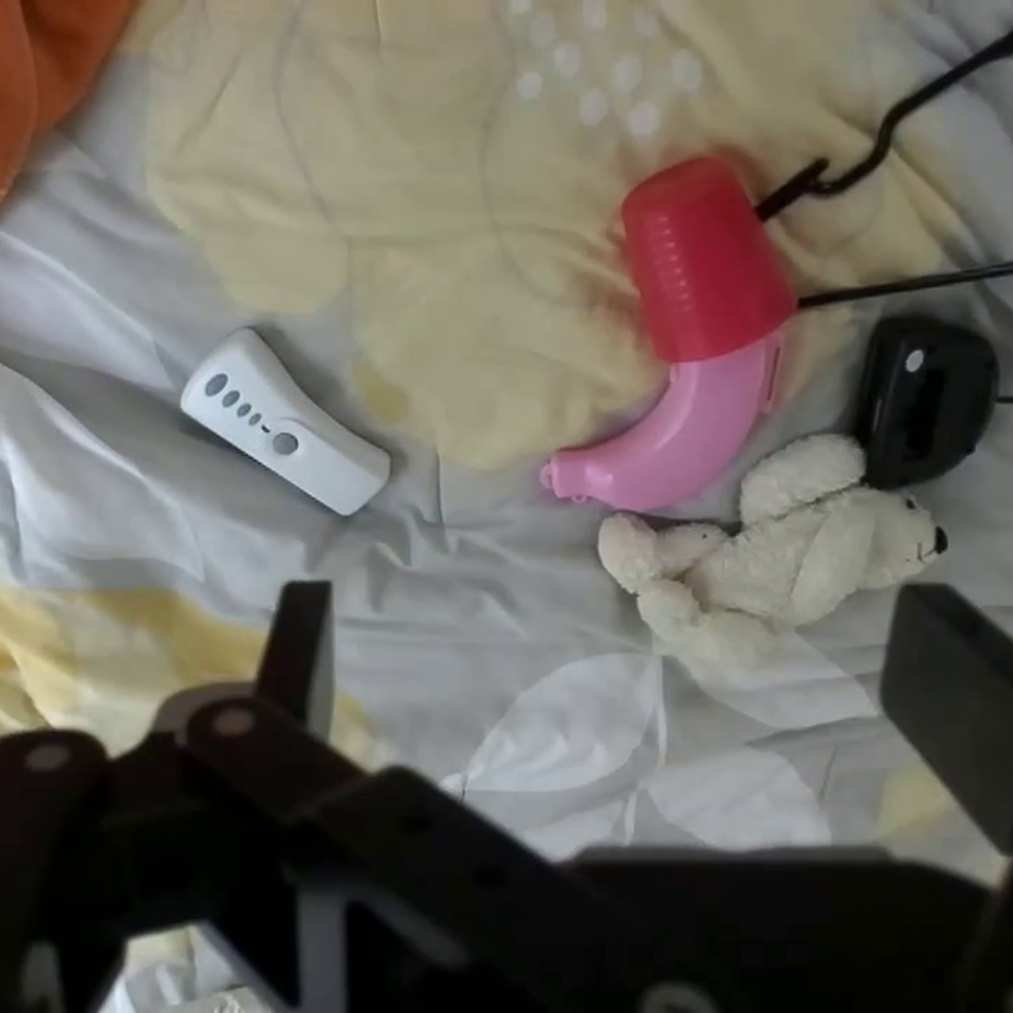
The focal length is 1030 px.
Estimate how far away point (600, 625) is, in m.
0.691
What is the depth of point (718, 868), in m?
0.095
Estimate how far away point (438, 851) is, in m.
0.087
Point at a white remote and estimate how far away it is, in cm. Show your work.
Pixel: (244, 398)
Edges: (205, 359), (362, 505)
Size in pixels = sqrt((362 - 205)^2 + (505 - 359)^2) = 214 px
Physical size: about 12.9 cm
Depth = focal length * physical size / size in pixels = 1030 * 12.9 / 214 = 62.1 cm
